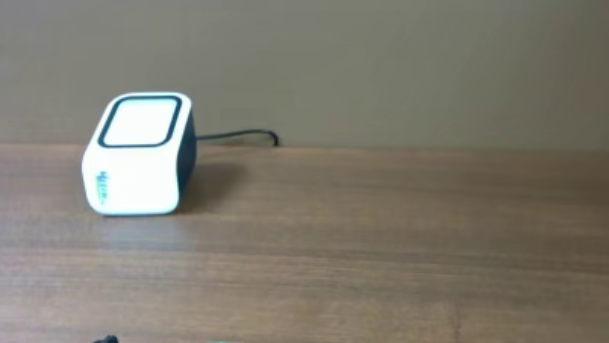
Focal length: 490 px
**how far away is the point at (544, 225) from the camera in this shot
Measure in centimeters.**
44.5

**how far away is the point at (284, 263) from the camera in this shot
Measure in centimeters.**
42.0

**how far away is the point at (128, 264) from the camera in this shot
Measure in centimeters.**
43.2

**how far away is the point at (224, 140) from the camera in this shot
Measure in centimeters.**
65.5

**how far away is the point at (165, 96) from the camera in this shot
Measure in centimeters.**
55.5

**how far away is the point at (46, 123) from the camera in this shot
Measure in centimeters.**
68.1

